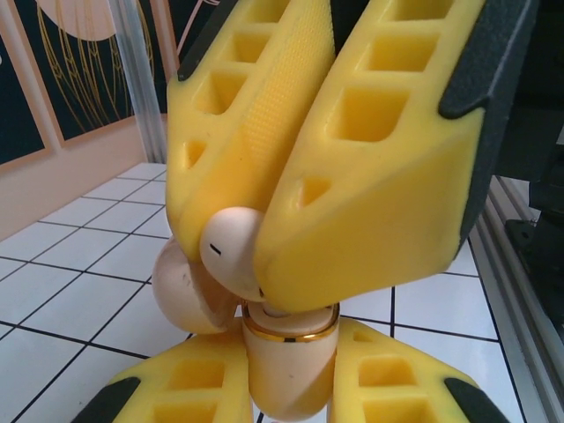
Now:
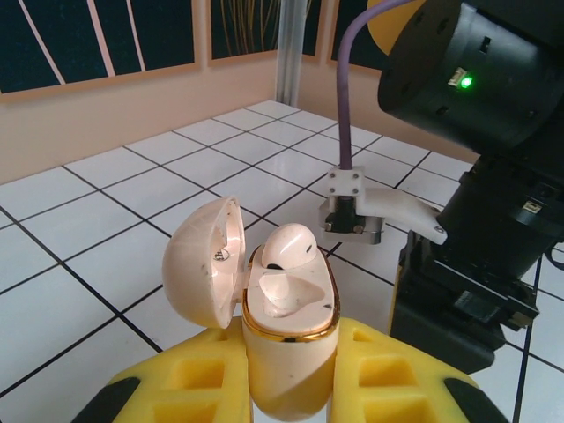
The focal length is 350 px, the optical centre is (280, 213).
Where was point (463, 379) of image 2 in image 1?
on the gripper
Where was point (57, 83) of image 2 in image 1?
out of view
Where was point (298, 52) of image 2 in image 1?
[156, 112]
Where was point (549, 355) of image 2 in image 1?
[412, 320]
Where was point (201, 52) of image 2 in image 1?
[49, 136]
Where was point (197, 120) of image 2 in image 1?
[66, 202]
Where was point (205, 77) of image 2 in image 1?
[62, 159]
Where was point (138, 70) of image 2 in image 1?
out of view
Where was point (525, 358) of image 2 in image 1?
[394, 329]
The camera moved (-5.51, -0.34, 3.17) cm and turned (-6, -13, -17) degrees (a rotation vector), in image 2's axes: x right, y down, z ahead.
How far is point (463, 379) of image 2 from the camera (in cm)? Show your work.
In image 1: it moves with the camera, so can't triangulate
Estimated depth ≈ 6.2 cm
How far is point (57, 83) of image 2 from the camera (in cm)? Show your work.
In image 1: out of view, so can't triangulate
Estimated depth ≈ 46.4 cm
